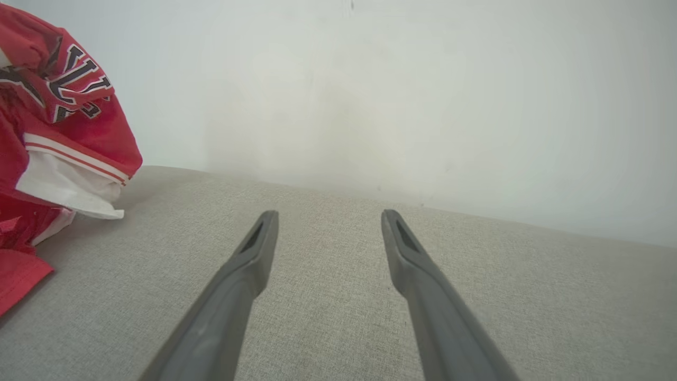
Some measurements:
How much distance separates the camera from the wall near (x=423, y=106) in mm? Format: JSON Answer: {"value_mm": 419}
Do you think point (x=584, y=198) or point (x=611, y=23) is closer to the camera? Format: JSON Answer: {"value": "point (x=611, y=23)"}
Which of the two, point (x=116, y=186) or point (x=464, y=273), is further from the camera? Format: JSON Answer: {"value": "point (x=116, y=186)"}
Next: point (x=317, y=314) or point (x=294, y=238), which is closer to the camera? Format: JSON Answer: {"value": "point (x=317, y=314)"}
